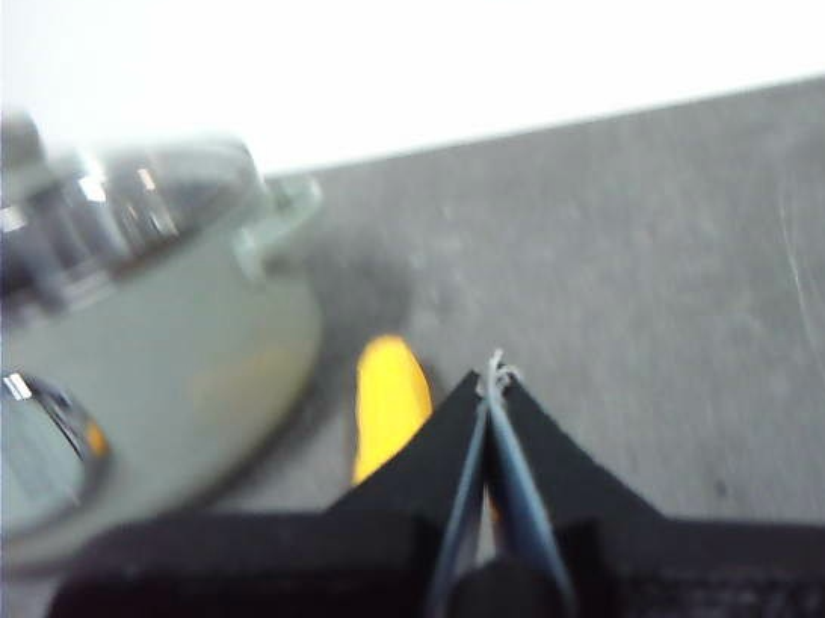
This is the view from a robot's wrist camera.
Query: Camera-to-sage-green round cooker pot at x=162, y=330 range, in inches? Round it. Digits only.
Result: 12
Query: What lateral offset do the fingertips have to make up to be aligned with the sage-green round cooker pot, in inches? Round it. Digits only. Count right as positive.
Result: -6
